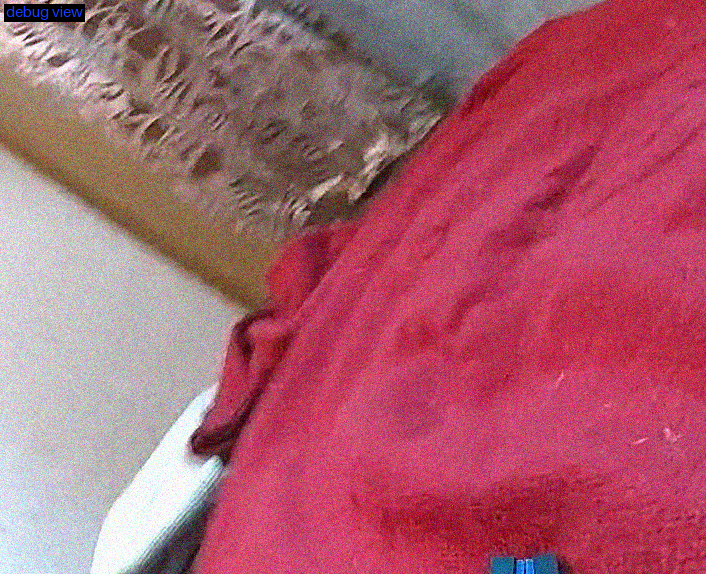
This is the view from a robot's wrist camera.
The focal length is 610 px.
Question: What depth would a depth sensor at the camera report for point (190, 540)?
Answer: It's 50.4 cm away.

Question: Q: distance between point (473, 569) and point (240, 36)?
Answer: approx 62.1 cm

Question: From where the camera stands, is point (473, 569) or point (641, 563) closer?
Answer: Point (641, 563) is closer to the camera.

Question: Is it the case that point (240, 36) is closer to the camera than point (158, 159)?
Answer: Yep.

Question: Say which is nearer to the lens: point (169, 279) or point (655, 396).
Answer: Point (655, 396) is the nearer one.

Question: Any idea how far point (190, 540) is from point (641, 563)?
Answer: Close to 49.0 cm.

